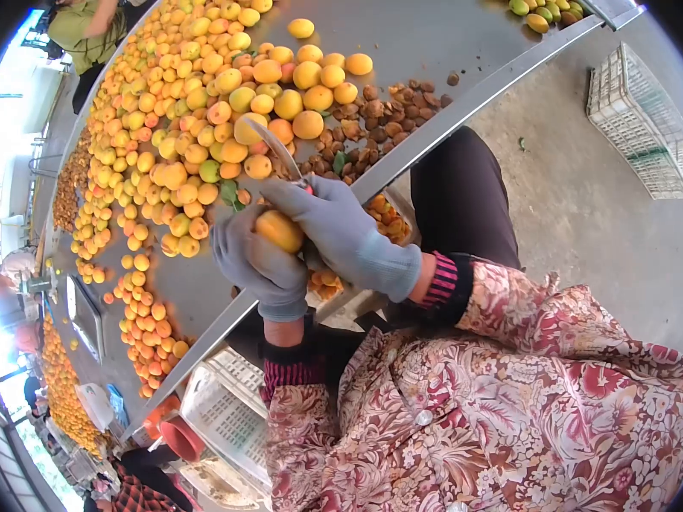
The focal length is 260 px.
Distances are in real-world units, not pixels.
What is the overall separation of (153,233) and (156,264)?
7.0cm

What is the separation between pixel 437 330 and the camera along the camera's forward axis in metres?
0.242

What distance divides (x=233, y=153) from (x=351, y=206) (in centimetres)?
24.4

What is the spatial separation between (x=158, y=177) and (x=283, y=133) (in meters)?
0.257

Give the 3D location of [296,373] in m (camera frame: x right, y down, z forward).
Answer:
(-0.050, 0.128, 0.264)

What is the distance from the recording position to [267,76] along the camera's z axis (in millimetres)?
307

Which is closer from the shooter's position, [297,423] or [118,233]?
[297,423]

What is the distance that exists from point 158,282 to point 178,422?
0.659 metres

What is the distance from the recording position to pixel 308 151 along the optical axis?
379 mm

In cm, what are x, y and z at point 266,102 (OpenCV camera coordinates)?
(-10.4, -21.9, 31.6)

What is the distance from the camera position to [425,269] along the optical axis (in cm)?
19.7

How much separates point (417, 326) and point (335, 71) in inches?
13.79

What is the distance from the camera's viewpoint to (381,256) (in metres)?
0.193

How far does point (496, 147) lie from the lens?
619 mm

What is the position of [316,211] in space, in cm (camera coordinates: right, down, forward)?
(-1.9, -3.3, 19.4)

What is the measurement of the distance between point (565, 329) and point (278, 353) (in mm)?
272

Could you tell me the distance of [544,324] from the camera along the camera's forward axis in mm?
148

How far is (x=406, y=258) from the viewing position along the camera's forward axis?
0.634 ft

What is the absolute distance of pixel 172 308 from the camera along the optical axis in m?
0.501
